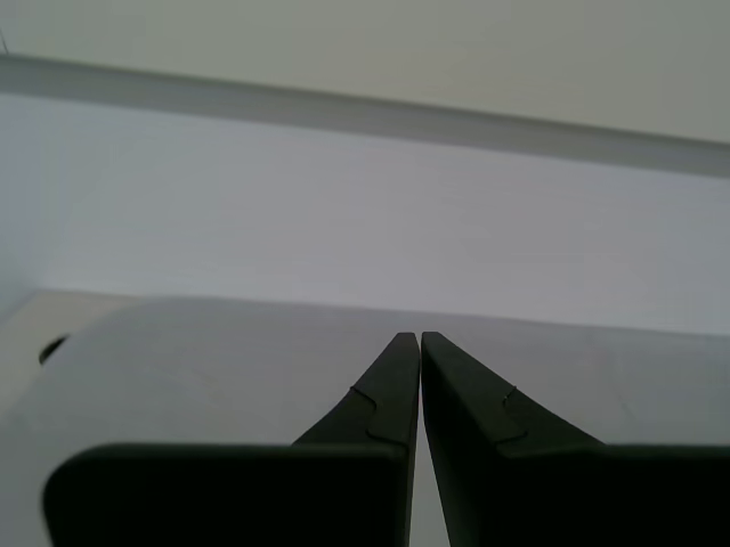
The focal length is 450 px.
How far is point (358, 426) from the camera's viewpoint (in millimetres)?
62

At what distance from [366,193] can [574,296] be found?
0.298 metres

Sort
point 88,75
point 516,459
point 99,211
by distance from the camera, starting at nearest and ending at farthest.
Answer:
point 516,459
point 88,75
point 99,211

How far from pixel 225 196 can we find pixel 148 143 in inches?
3.69

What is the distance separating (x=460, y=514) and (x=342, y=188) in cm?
44.8

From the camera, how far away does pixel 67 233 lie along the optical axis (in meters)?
0.529

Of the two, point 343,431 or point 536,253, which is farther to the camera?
point 536,253

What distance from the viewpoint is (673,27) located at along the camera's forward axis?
1.368ft

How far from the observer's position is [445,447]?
0.260ft

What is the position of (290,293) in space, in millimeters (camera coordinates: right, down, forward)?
(-104, 19, 557)

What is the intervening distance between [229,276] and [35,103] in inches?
10.35

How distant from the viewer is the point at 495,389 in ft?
0.244

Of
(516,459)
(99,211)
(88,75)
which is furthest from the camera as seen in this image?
(99,211)

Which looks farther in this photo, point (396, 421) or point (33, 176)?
point (33, 176)

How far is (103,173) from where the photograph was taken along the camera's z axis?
0.489 meters

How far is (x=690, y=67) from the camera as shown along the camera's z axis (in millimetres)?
438

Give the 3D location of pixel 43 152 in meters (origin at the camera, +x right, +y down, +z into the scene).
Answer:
(-0.357, -0.137, 0.480)

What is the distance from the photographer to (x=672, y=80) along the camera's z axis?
0.445 metres

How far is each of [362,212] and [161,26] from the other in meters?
0.260

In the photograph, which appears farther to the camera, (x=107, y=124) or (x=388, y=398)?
(x=107, y=124)

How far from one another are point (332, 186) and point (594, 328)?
0.406m

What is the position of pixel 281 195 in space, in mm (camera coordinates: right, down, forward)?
(-103, -92, 497)

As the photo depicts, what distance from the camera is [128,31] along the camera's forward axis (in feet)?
1.315
